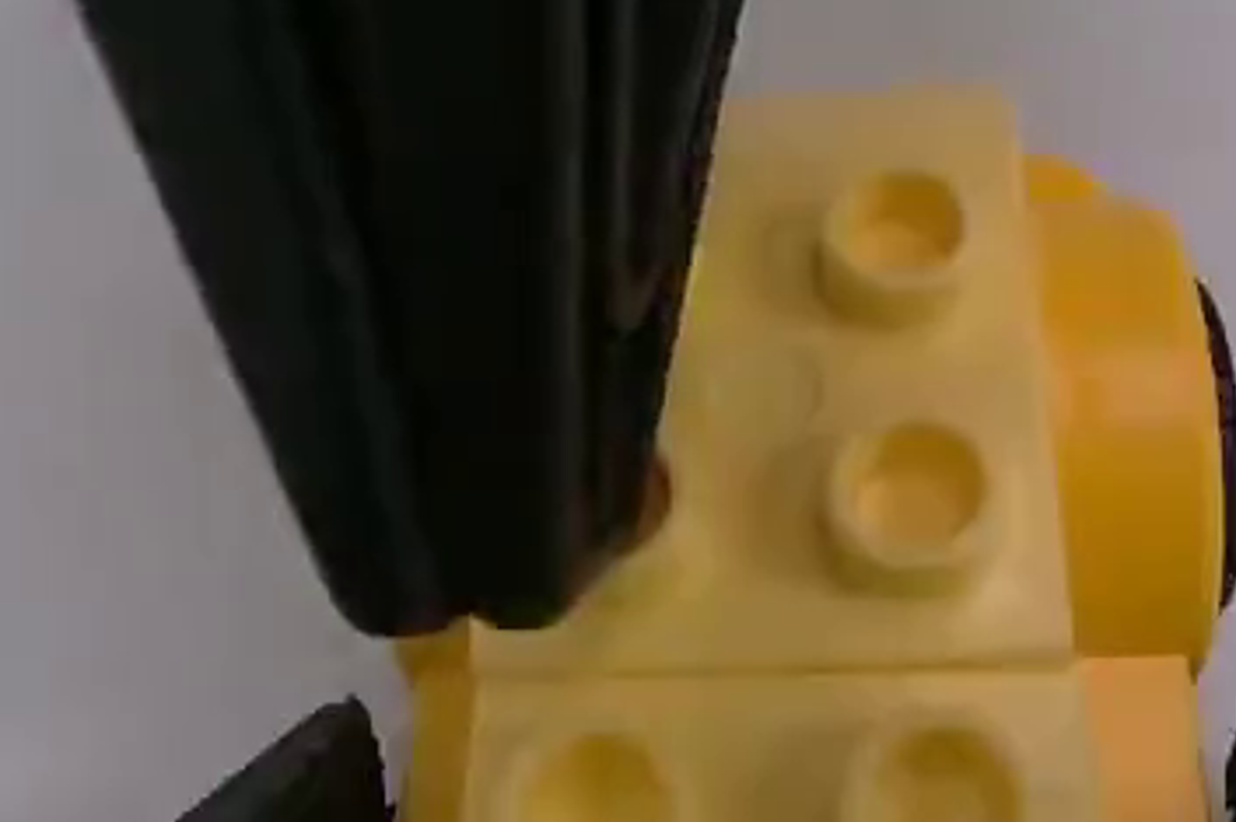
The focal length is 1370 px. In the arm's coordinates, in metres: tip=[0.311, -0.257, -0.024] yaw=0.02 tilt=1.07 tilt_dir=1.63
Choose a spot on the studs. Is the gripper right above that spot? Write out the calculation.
Studs: at (912, 501)
Going straight down, the gripper lands at: (814, 774)
Gap right in the image: about 0.008 m
Gap up in the image: about 0.005 m
Image right, in the arm's axes = (cos(yaw), sin(yaw)) = (cos(0.02), sin(0.02)) = (1.000, 0.020)
Image up, in the arm's axes = (-sin(yaw), cos(yaw)) = (-0.020, 1.000)
Move = gap right * image right + gap up * image up = 0.008 * (1.000, 0.020) + 0.005 * (-0.020, 1.000) = (0.008, 0.005) m
Target = tip + move = (0.311, -0.257) + (0.008, 0.005) = (0.319, -0.252) m
Length of the move = sqrt(0.008^2 + 0.005^2) = 0.009 m
Lined up (within 0.02 m)? 0.009 < 0.02, so yes
